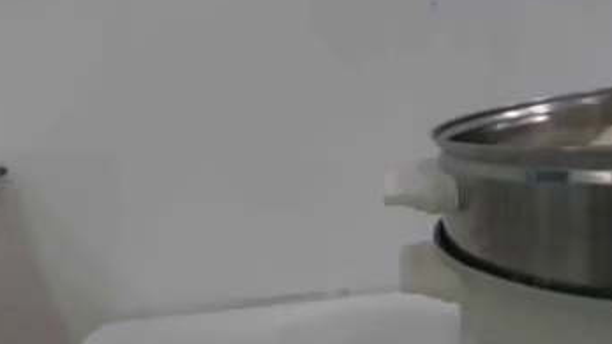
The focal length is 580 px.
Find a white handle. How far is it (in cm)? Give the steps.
Location: (422, 189)
Endpoints: (387, 186), (455, 186)
Size in pixels = 455 - 387 = 68 px
Real size ≈ 4.3 cm
Distance = focal length × real size / size in pixels = 580 × 4.3 / 68 = 36.7 cm
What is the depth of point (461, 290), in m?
0.359
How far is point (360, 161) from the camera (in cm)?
66.9
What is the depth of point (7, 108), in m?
0.699
